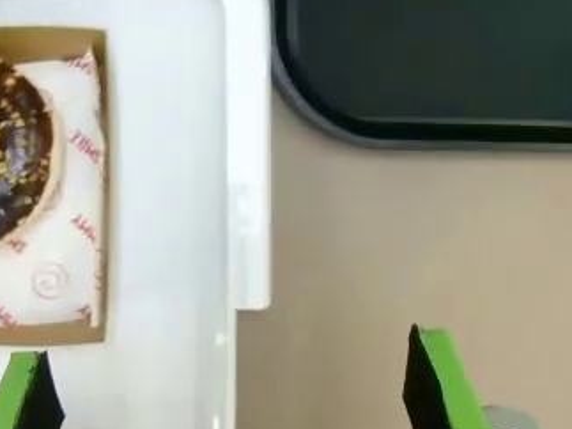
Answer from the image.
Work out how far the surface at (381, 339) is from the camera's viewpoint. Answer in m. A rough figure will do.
0.32 metres
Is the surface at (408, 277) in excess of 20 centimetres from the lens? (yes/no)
yes
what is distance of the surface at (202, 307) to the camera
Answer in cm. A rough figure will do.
31 centimetres
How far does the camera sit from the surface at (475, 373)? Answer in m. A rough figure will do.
0.33 metres
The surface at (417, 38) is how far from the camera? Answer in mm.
321 millimetres
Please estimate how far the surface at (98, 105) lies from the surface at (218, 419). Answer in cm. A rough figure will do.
17 centimetres
